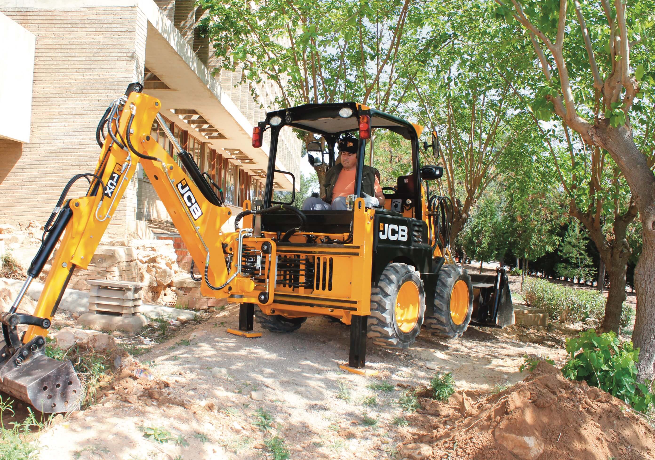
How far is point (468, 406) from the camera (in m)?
4.64
